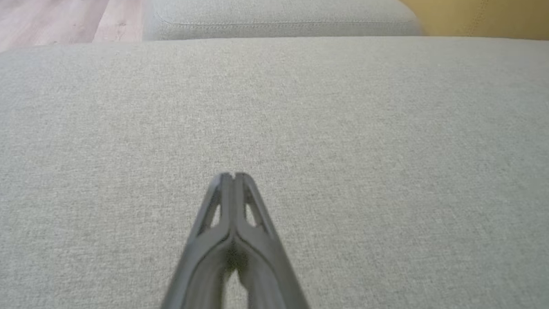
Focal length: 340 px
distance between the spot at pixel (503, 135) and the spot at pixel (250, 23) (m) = 0.44
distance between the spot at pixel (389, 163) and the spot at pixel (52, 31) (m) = 1.53
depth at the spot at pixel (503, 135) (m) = 0.30
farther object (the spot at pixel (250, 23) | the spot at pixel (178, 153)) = spot at pixel (250, 23)
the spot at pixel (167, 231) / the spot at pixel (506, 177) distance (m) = 0.25
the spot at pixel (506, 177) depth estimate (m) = 0.27
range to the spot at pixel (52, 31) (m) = 1.29
